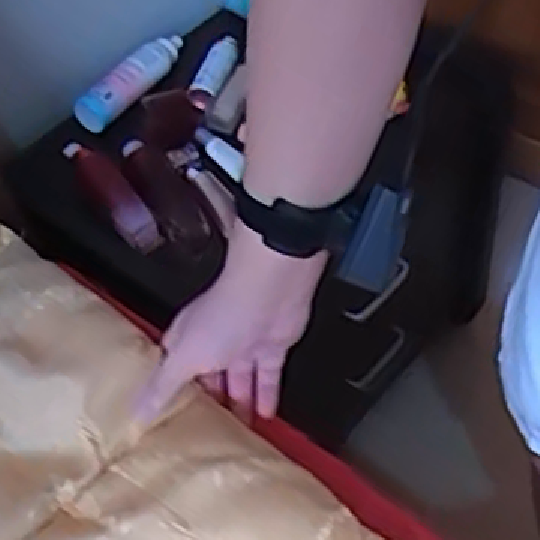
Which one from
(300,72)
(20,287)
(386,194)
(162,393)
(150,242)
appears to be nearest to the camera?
(300,72)

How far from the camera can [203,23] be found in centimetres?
113.7

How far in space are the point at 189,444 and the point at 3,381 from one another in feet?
0.487

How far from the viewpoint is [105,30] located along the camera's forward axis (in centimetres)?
103.7

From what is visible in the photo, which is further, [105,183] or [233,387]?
[105,183]

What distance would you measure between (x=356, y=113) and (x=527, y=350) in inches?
9.93

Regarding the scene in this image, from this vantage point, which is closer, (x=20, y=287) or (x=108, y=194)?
(x=20, y=287)

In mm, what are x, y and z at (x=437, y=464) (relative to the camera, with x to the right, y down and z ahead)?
(210, 244, 1260)

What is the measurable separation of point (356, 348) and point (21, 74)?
49.1 cm

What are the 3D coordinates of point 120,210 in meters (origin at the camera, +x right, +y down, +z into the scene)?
(-0.145, -0.057, 0.916)

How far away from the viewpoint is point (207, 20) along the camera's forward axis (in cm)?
114.1

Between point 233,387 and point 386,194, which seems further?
point 233,387

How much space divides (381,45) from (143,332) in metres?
0.318

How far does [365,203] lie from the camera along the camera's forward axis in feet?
1.987

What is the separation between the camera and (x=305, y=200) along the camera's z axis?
0.584m

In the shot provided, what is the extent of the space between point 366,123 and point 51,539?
347 mm

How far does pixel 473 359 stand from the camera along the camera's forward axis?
1.314 m

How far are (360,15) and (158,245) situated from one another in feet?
1.411

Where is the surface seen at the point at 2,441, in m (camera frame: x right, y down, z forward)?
(-0.197, 0.126, 0.701)

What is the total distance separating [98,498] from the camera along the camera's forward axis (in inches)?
26.21

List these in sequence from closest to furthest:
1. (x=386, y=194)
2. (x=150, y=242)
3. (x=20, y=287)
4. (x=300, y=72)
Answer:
1. (x=300, y=72)
2. (x=386, y=194)
3. (x=20, y=287)
4. (x=150, y=242)

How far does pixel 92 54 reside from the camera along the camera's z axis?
1.031 metres

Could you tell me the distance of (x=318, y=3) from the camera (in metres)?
0.513
